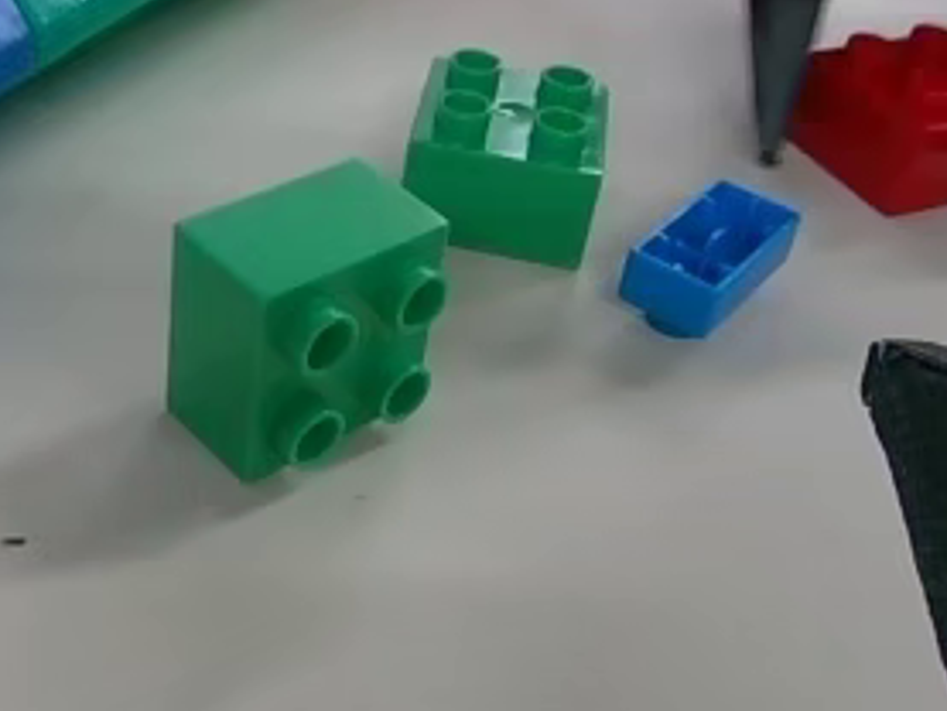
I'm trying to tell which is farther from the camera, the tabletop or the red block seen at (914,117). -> the red block
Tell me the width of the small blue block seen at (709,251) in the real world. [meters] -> 0.018 meters
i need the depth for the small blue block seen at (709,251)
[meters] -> 0.214 meters
